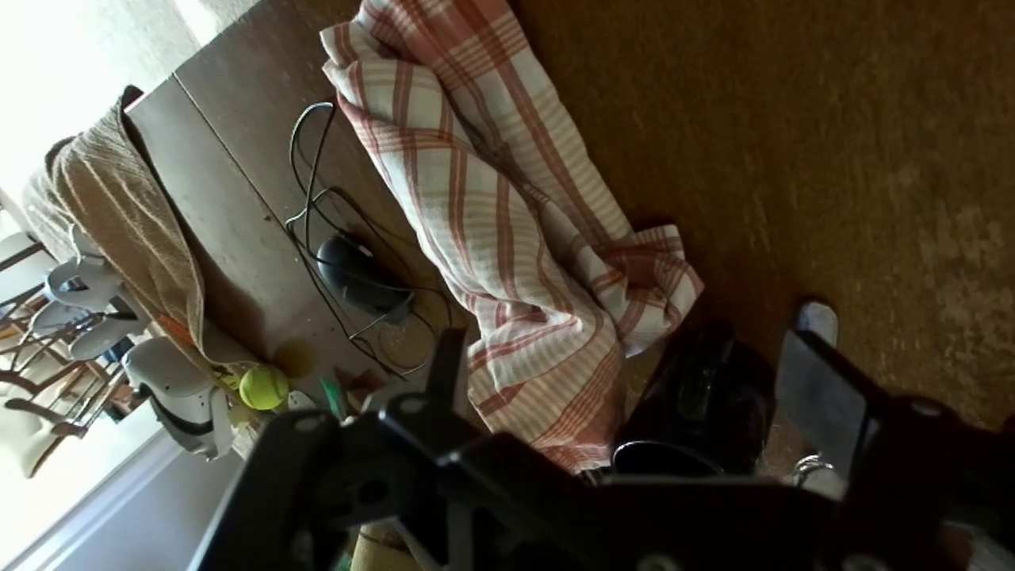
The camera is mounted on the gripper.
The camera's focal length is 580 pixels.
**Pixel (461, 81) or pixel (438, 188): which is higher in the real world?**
Pixel (438, 188)

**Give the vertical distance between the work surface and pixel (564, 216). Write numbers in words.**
Three centimetres

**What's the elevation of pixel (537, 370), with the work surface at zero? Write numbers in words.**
Ten centimetres

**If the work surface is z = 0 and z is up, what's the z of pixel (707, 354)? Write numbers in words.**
Four centimetres

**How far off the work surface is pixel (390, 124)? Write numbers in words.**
Six centimetres

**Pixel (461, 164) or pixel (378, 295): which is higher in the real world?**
Pixel (461, 164)

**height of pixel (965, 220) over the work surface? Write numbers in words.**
Zero centimetres

